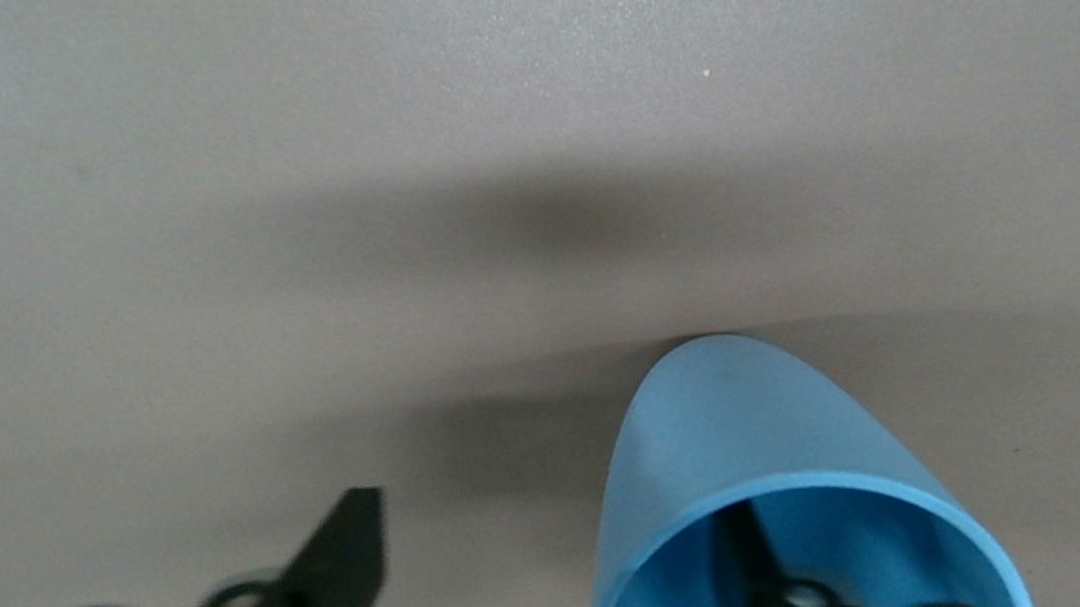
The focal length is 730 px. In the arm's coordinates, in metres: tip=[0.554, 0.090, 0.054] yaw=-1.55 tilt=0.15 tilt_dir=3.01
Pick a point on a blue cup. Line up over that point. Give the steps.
Blue cup: at (733, 421)
Spot straight below the gripper: (562, 396)
Gap right in the picture ≈ 0.040 m
Gap up in the picture ≈ 0.028 m (measured in the arm's xy plane; from this camera angle, the point appears below the landing spot)
Picture right, in the arm's axes = (cos(yaw), sin(yaw)) = (cos(-1.55), sin(-1.55)) = (0.021, -1.000)
Picture up, in the arm's axes = (-sin(yaw), cos(yaw)) = (1.000, 0.021)
Move = gap right × picture right + gap up × picture up = 0.040 × (0.021, -1.000) + 0.028 × (1.000, 0.021) = (0.029, -0.039) m
New position = tip + move = (0.554, 0.090) + (0.029, -0.039) = (0.583, 0.051) m
Distance to move = √(0.029² + (-0.039)²) = 0.049 m
Already lined up (within 0.02 m)? 0.049 ≥ 0.02, so no
